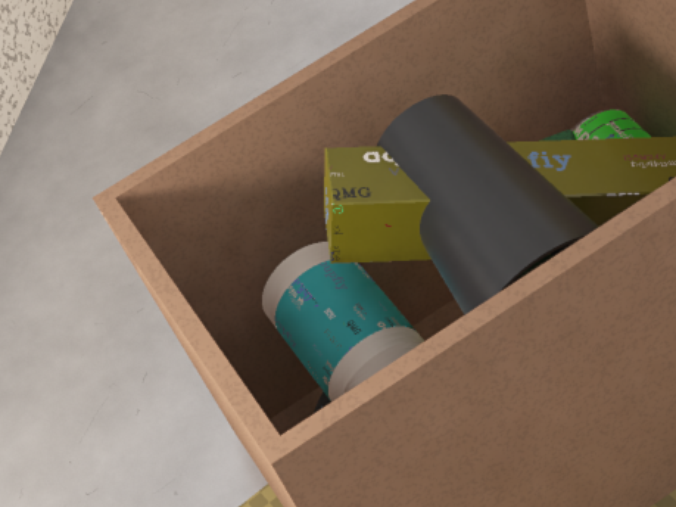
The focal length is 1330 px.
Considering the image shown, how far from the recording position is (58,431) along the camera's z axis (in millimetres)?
869

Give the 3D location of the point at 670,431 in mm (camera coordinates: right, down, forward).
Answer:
(170, 91, 682)

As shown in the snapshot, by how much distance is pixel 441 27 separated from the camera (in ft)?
2.32

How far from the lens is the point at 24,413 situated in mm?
887

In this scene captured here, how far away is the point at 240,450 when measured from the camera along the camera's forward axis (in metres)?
0.82

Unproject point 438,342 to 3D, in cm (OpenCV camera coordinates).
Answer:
(4.1, 3.7, 55.2)

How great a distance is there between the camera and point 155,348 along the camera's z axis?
89.3cm

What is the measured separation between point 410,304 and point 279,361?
92mm

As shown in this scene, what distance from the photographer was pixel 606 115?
745 mm

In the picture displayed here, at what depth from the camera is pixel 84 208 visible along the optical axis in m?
1.00

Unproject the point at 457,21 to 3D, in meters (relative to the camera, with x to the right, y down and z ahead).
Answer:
(0.063, -0.123, 0.710)

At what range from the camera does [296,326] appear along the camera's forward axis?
69.9 centimetres

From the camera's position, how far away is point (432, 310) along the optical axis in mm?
841
